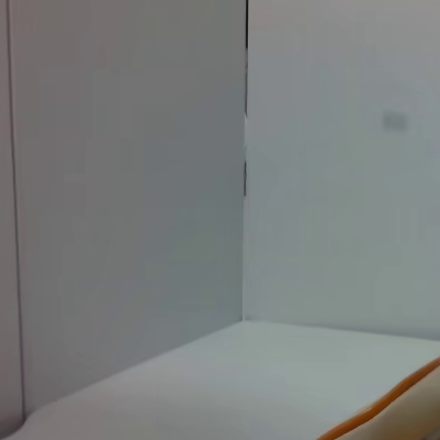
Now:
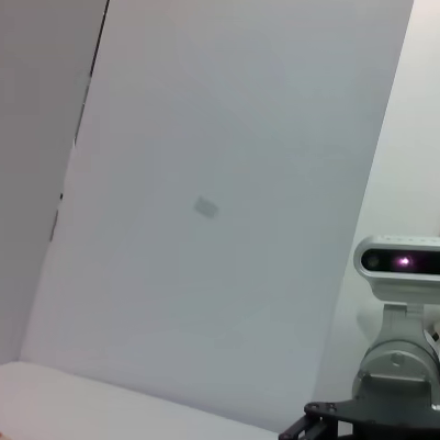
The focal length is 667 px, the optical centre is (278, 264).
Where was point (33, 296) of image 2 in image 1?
[241, 255]
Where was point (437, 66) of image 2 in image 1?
out of view
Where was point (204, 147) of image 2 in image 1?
[379, 56]
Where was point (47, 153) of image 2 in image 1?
[223, 107]
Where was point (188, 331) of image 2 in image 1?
[402, 259]
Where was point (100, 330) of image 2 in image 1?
[312, 276]
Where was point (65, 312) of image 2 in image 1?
[274, 264]
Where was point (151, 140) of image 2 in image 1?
[321, 66]
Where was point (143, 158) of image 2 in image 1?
[316, 87]
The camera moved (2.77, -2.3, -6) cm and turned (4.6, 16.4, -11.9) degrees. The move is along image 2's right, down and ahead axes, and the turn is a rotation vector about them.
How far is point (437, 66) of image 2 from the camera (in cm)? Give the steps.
Same point in image 1: out of view, so can't triangulate
Depth ≈ 227.4 cm
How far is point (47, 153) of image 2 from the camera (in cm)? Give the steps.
Same point in image 1: (223, 107)
Lens distortion: small
Without the rotation = (223, 107) rotated by (-4.6, -16.4, 11.9) degrees = (55, 126)
Disparity in y = 126 − 153 = -27 px
Pixels from centre = 126 − 264 = -138 px
Depth = (focal length × move down − pixels from centre × move ahead) / disparity = (667 × (-2.3) − (-138) × (-6)) / (-27) = (-1534.1 − 828) / (-27) = -2362.1 / (-27) = 87.5 cm
